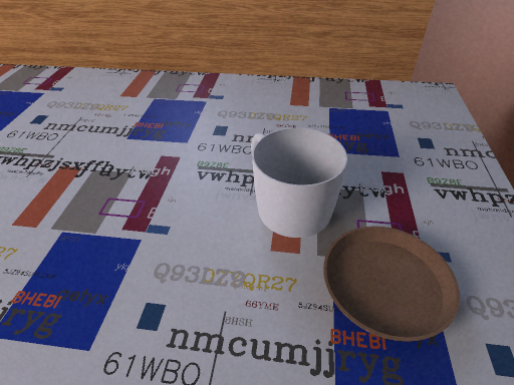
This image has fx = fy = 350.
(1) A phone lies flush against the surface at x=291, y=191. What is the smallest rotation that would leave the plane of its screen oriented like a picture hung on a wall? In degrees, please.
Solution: 1
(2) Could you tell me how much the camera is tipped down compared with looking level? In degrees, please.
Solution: 44
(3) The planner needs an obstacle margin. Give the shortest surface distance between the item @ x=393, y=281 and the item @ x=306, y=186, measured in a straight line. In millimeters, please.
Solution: 23
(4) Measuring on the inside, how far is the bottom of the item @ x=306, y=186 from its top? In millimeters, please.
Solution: 70
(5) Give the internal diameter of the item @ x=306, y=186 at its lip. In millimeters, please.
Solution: 85
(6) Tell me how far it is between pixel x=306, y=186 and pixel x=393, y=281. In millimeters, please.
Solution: 115
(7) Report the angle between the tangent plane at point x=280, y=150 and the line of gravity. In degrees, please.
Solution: 2
